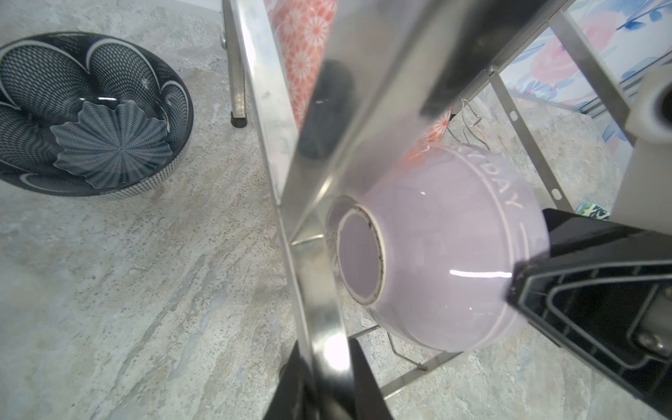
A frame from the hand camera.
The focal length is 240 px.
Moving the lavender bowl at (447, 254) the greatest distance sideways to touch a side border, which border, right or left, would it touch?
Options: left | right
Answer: left
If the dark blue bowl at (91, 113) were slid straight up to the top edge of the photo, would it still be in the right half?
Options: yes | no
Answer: no
